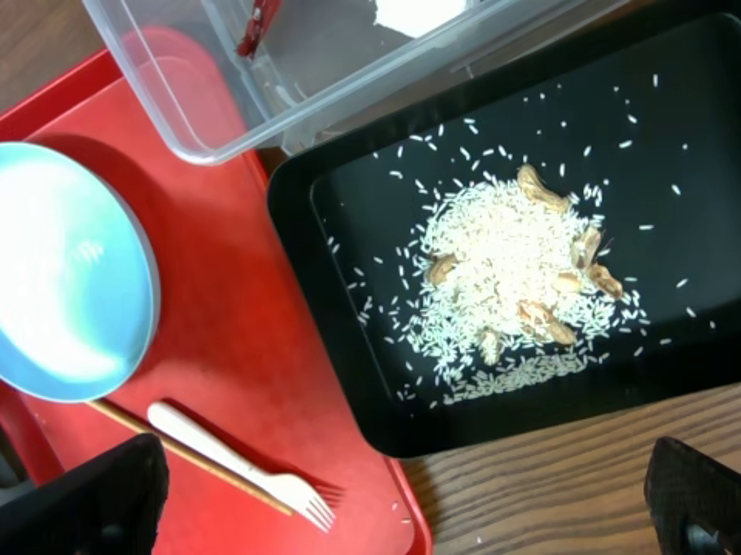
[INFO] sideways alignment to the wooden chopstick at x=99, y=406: Left by 9.2 inches
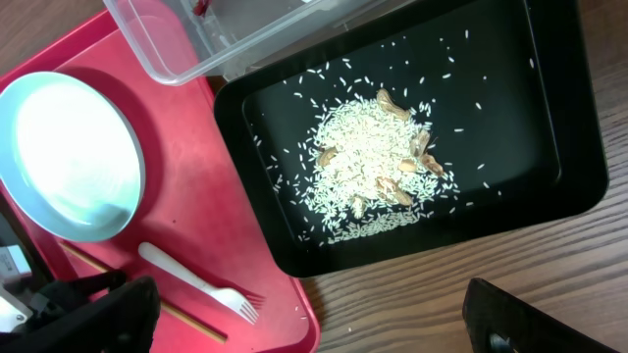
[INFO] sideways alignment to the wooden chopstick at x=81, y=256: Left by 11.1 inches
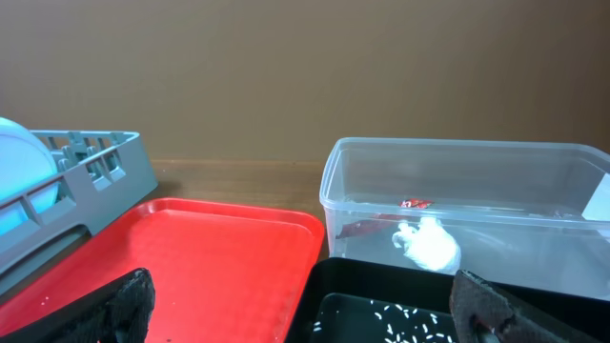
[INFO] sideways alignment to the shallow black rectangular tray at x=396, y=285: Right by 3.6 inches
